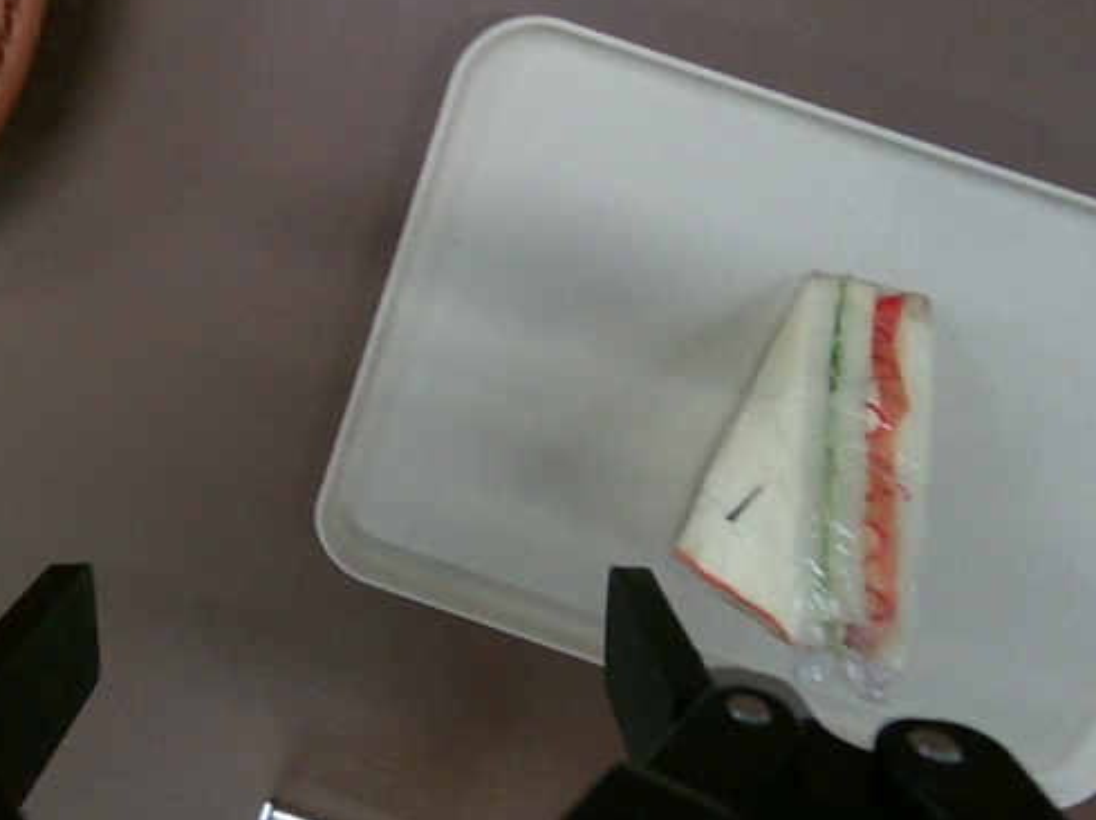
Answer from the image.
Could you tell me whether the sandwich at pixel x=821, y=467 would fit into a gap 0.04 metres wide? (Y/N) N
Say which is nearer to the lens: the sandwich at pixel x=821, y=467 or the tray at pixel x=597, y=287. the sandwich
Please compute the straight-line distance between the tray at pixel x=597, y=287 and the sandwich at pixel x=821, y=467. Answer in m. 0.111 metres
